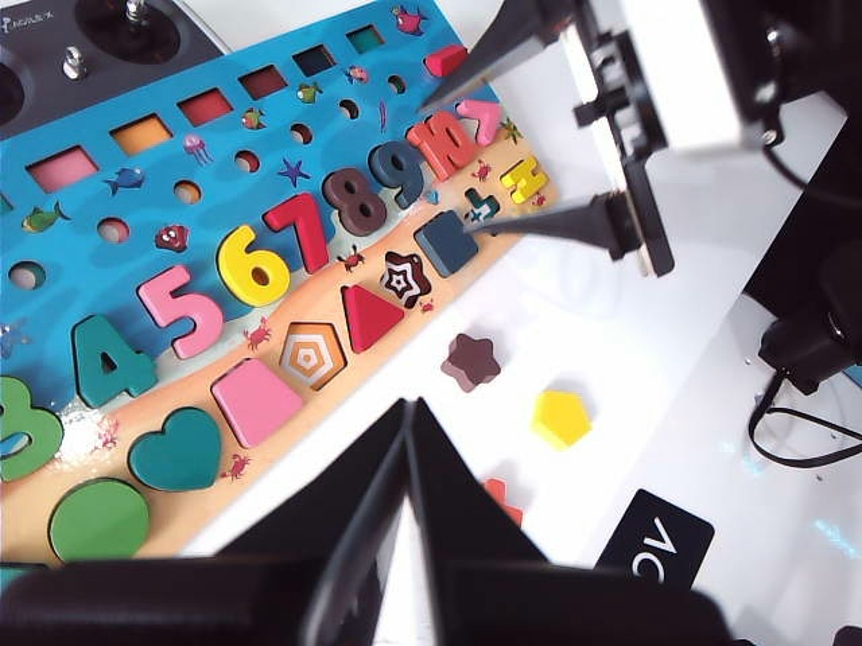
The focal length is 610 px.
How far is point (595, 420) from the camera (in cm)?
41.1
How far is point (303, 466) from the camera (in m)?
0.320
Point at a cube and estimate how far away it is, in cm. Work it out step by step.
Position in the image: (446, 244)
Opposite edges: (431, 220), (463, 265)
Span in the image = √((463 − 431)² + (265 − 220)²) = 55 px
Actual span ≈ 3.6 cm
Depth = focal length × actual span ÷ span in the image = 610 × 3.6 ÷ 55 = 39.9 cm
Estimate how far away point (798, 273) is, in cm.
59.5
